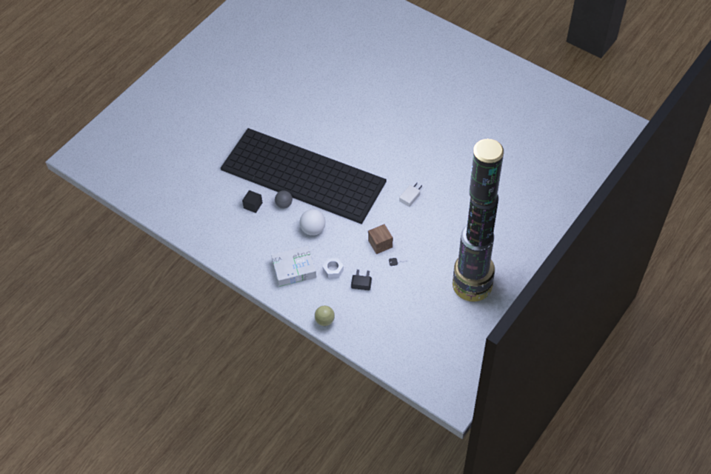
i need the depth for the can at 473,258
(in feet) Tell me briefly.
The camera is 6.9 feet from the can at 473,258.

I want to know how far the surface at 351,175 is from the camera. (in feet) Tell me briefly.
Approximately 7.9 feet.

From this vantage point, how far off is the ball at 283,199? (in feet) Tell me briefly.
Around 7.7 feet.

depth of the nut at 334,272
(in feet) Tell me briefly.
I'd estimate 7.4 feet.

